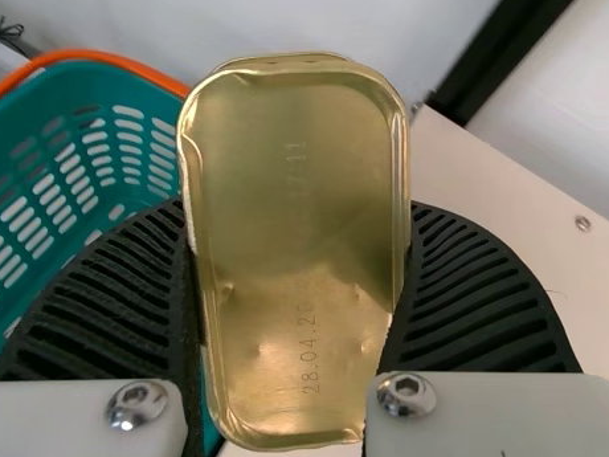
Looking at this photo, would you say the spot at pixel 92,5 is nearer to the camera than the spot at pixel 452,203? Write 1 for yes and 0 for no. 0
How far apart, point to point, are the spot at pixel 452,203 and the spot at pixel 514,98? ~11.3 cm
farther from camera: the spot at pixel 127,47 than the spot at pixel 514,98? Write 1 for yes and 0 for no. 1
